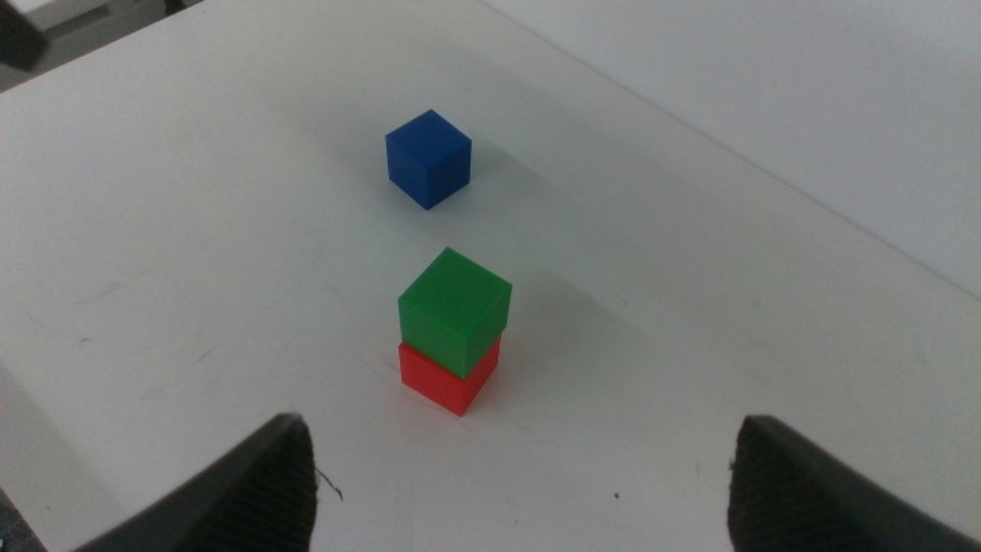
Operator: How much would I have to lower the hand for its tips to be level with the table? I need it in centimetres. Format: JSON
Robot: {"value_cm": 32.3}
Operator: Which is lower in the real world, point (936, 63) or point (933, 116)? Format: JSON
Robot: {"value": "point (933, 116)"}
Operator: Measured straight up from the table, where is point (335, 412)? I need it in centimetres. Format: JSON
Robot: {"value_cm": 0.0}
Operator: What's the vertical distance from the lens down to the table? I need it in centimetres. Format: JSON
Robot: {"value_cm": 43.7}
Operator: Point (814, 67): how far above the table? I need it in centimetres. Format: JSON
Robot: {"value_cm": 10.7}
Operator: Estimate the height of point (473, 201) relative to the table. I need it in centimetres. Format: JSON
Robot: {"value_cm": 0.0}
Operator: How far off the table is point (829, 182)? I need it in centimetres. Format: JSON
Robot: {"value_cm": 1.9}
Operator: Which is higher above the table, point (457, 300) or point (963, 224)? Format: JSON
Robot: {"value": "point (457, 300)"}
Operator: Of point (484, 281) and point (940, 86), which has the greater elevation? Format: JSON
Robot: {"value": "point (940, 86)"}
